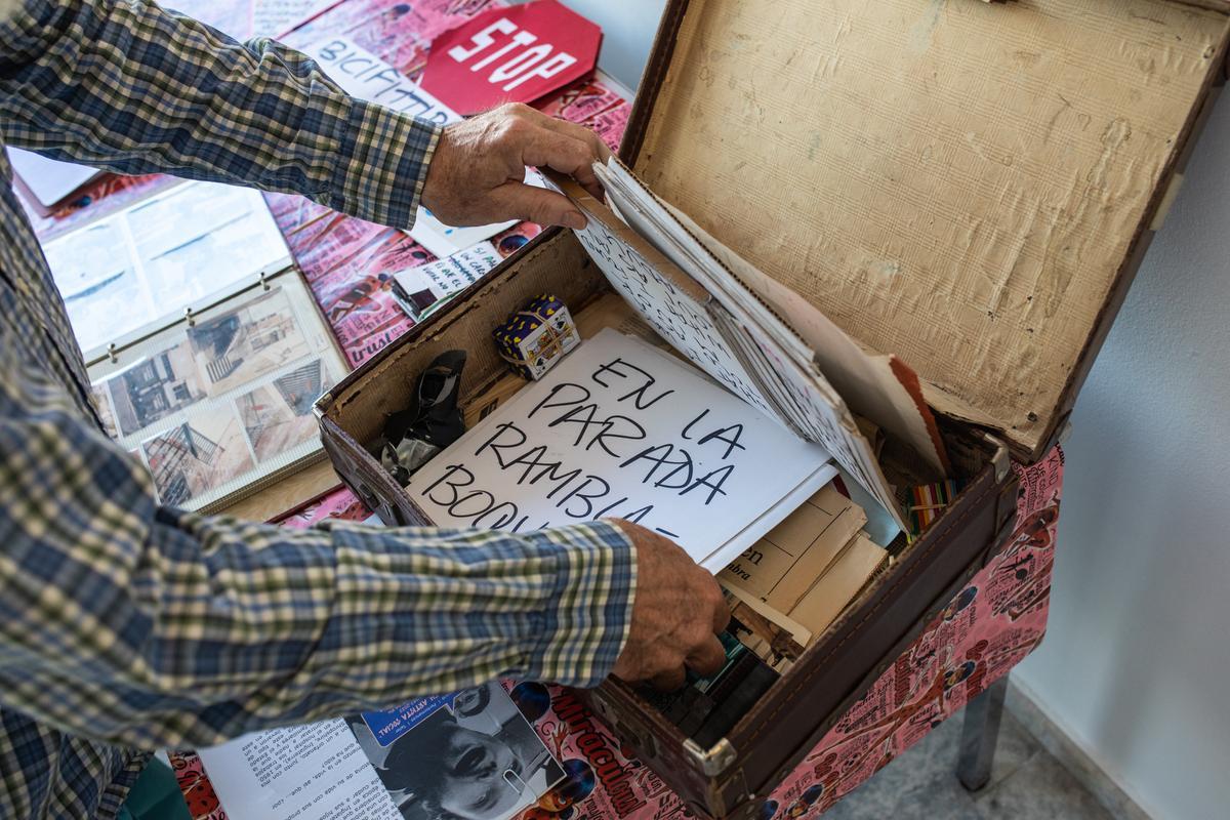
What's the real length of the stack of papers at x=751, y=332, longest dimension?
1: 32.4 cm
2: 17.8 cm
3: 106.8 cm
4: 58.8 cm

1

I'd like to know the width of the photo album at x=198, y=339.
1: 13.8 cm
2: 29.1 cm

2

which is nearer, the photo album at x=198, y=339 or the stack of papers at x=751, y=332
1: the photo album
2: the stack of papers

2

